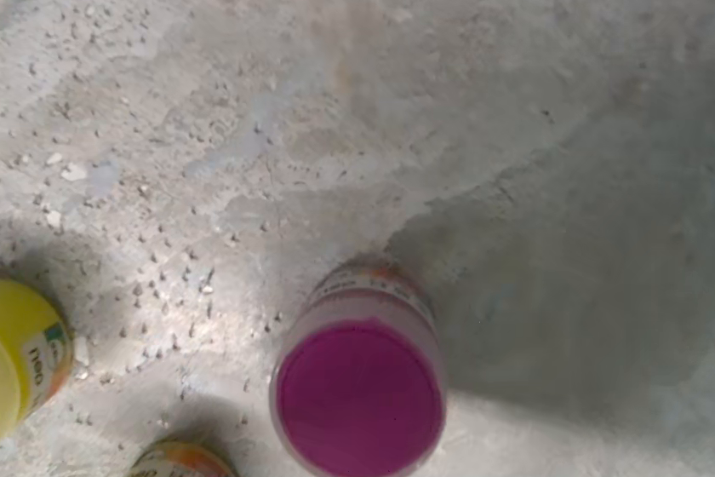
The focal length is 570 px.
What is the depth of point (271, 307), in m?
0.138
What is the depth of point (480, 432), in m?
0.140
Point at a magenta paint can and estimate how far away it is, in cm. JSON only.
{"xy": [357, 388], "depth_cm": 10.4}
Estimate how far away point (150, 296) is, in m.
0.141
